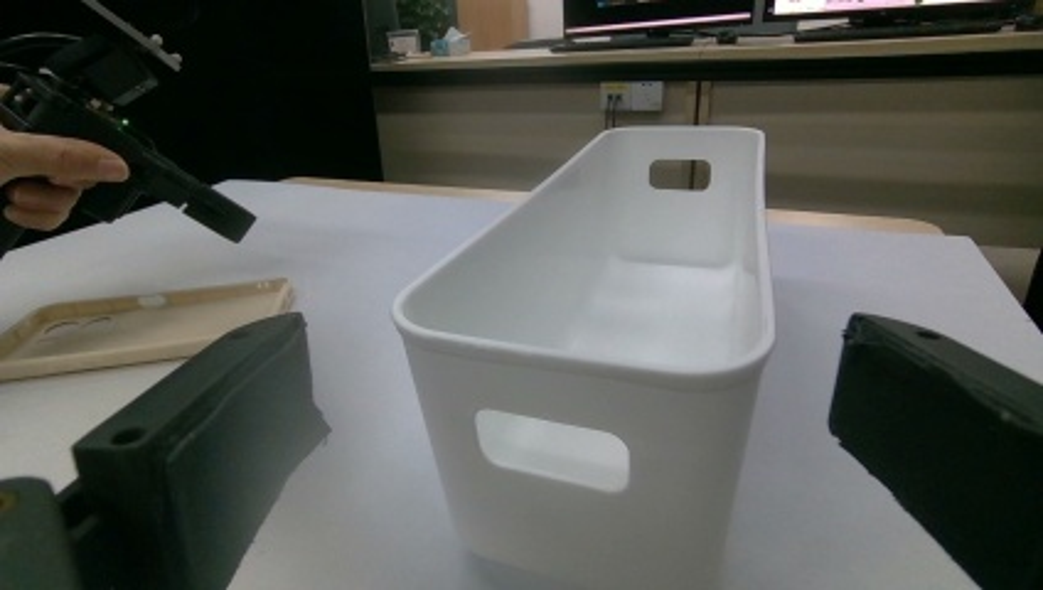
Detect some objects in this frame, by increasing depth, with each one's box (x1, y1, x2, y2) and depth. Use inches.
- white plastic bin: [394, 128, 775, 590]; 4.7 in
- beige phone case: [0, 278, 293, 381]; 13.6 in
- white power outlet: [630, 81, 664, 111]; 57.1 in
- white power outlet: [600, 81, 632, 111]; 57.6 in

